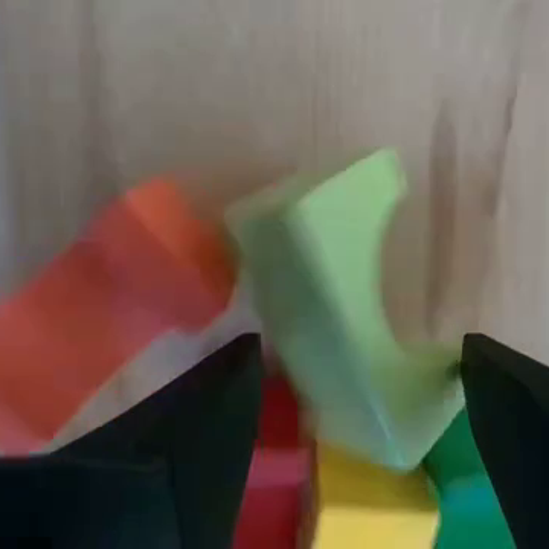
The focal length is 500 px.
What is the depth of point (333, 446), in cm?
12.3
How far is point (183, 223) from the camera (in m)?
0.100
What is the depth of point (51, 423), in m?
0.105
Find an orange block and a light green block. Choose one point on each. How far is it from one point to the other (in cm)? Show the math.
Orange block: at (63, 343), depth ~ 10.3 cm
Light green block: at (334, 324), depth ~ 9.0 cm
Gap in the image plane ~ 5.7 cm
Depth gap = 10.3 - 9.0 = 1.3 cm
Total distance = sqrt(gap in the image plane**2 + depth gap**2) = sqrt(5.7**2 + 1.3**2) = 5.8 cm
